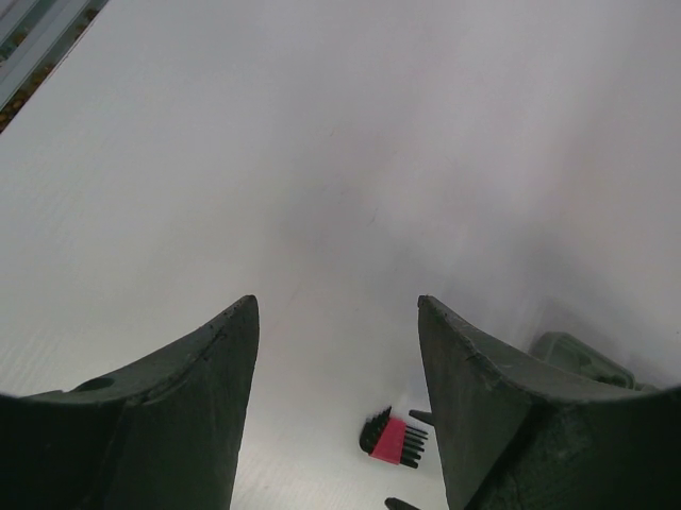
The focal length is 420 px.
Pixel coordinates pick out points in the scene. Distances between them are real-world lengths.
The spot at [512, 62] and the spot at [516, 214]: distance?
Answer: Approximately 5.8 inches.
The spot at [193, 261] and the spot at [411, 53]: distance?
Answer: Approximately 10.1 inches.
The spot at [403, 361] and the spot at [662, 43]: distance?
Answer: Approximately 18.4 inches.
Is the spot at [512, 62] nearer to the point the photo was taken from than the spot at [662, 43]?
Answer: Yep
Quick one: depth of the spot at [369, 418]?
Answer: Somewhere near 13.7 inches.
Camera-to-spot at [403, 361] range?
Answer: Depth: 14.1 inches.
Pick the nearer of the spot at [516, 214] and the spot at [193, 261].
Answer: That would be the spot at [193, 261].
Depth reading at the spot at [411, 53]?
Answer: The camera is 14.3 inches from the spot at [411, 53].
